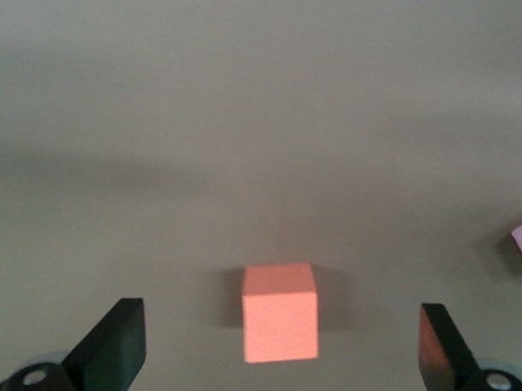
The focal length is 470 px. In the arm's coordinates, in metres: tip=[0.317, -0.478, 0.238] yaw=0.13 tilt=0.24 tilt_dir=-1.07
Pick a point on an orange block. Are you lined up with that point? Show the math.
Orange block: pixel (280, 313)
Spot straight below the gripper: (273, 134)
Gap right in the picture ≈ -0.001 m
Gap up in the picture ≈ -0.137 m
Picture right, in the arm's axes = (cos(yaw), sin(yaw)) = (cos(0.13), sin(0.13)) = (0.992, 0.130)
Picture up, in the arm's axes = (-sin(yaw), cos(yaw)) = (-0.130, 0.992)
Move = gap right * picture right + gap up * picture up = -0.001 * (0.992, 0.130) + (-0.137) * (-0.130, 0.992) = (0.017, -0.136) m
New position = tip + move = (0.317, -0.478) + (0.017, -0.136) = (0.334, -0.614) m
Length of the move = sqrt(0.017^2 + (-0.136)^2) = 0.137 m
Lined up (within 0.02 m)? 0.137 >= 0.02, so no
